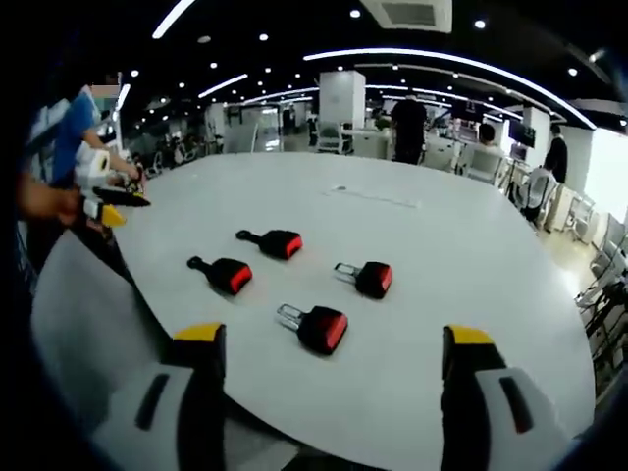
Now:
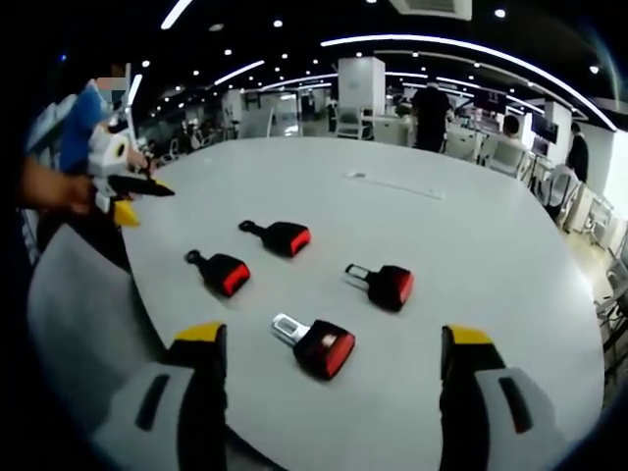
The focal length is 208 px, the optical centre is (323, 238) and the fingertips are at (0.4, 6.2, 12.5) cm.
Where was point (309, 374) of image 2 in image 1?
[311, 351]
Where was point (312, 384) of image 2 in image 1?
[314, 359]
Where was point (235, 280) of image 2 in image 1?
[239, 280]
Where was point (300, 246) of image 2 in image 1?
[294, 251]
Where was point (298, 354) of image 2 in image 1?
[300, 336]
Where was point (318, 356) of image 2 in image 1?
[319, 333]
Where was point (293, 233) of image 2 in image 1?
[287, 239]
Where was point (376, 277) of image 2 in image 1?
[361, 272]
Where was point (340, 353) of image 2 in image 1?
[337, 330]
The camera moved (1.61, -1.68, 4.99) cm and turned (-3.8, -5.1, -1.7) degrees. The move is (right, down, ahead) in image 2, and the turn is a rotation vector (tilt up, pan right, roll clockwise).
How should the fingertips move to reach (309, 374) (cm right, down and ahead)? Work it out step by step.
Same point in image 1: (311, 351)
Lens distortion: too large to triangulate
Depth by eye ≈ 17.4 cm
Right of the camera ≈ -1.4 cm
Down from the camera ≈ 13.4 cm
Offset = (right, down, depth) − fingertips = (-1.4, 13.4, 17.4) − (0.4, 6.2, 12.5) = (-1.8, 7.2, 4.9) cm
Is that point where the fingertips would close? no
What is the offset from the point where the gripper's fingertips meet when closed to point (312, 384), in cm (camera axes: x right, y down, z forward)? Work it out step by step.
Same point in image 1: (314, 359)
Lens distortion: too large to triangulate
Depth by eye ≈ 16.5 cm
Right of the camera ≈ -1.1 cm
Down from the camera ≈ 14.1 cm
Offset = (right, down, depth) − fingertips = (-1.1, 14.1, 16.5) − (0.4, 6.2, 12.5) = (-1.5, 7.9, 4.0) cm
Is that point where the fingertips would close? no
